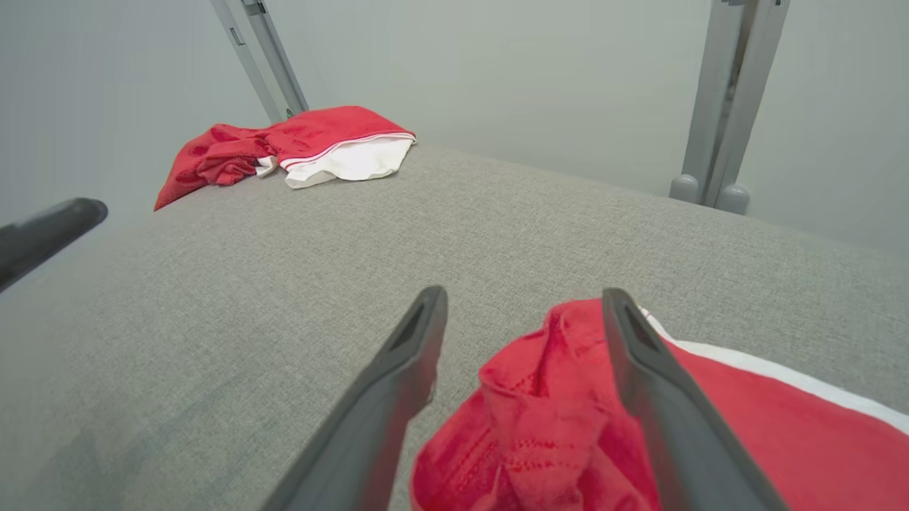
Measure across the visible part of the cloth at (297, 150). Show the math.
Real span ≈ 30.7 cm
Endpoints: (171, 169), (413, 134)
Span in the image = √((413 - 171)² + (169 - 134)²) = 245 px
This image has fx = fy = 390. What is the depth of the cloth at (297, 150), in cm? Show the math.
Distance from the camera = focal length × real span / span in the image = 390 × 30.7 / 245 = 48.9 cm
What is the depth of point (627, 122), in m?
0.601
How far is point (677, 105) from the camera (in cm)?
54.6
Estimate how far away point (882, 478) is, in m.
0.119
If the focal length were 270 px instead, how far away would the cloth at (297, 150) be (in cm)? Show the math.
Distance from the camera = focal length × real span / span in the image = 270 × 30.7 / 245 = 33.8 cm
